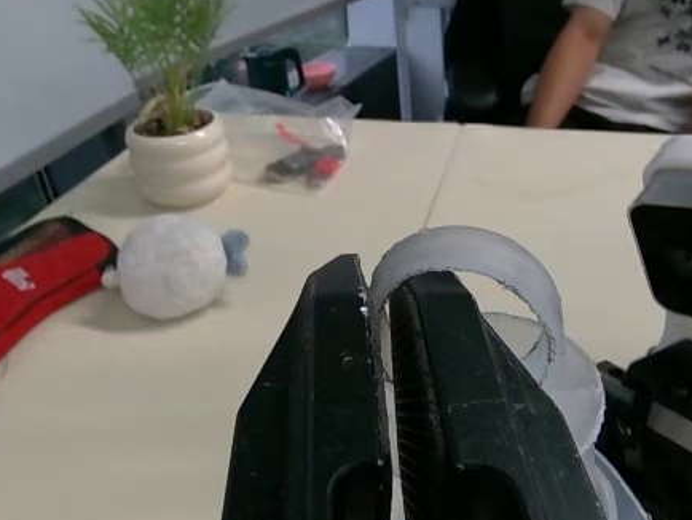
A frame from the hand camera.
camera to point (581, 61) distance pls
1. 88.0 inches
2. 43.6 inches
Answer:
2
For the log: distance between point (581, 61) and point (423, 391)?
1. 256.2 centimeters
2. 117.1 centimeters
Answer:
2
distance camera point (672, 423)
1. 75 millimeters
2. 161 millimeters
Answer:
2
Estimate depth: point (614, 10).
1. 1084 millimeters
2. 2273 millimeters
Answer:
1
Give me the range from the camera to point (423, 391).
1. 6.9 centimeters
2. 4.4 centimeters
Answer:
1
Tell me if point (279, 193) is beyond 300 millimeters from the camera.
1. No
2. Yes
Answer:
2
